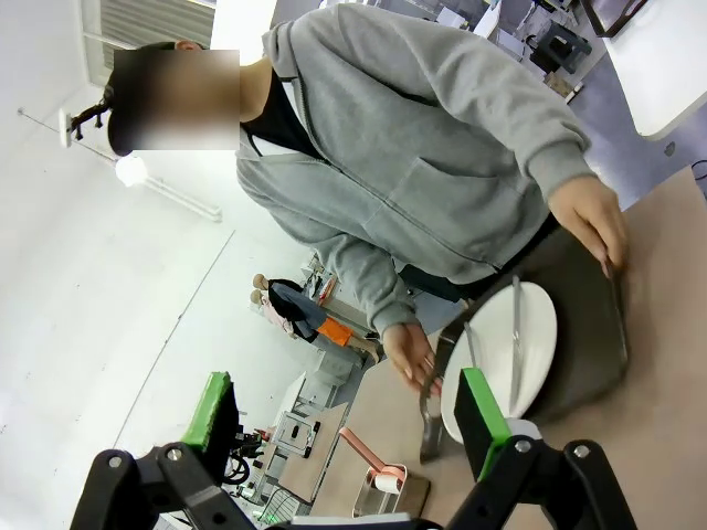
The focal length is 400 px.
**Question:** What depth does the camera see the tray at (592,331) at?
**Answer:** 0.44 metres

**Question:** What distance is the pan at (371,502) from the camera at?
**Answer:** 0.72 metres

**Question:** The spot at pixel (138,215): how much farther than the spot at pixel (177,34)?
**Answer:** 1.44 metres

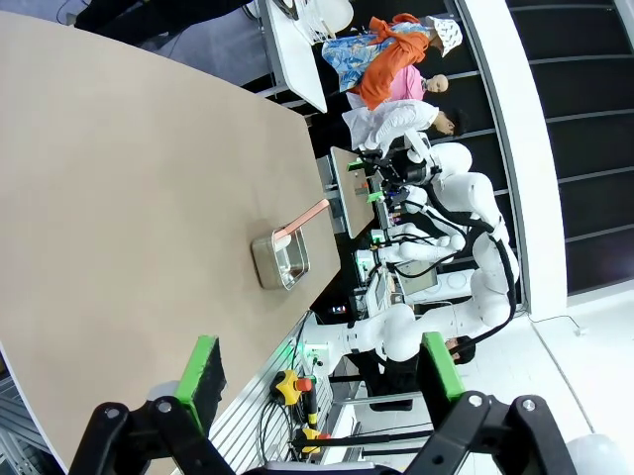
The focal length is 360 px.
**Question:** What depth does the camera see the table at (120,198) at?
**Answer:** 0.41 metres

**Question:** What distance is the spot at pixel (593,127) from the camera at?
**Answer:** 3.59 metres

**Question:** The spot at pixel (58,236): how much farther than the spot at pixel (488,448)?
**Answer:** 0.21 metres

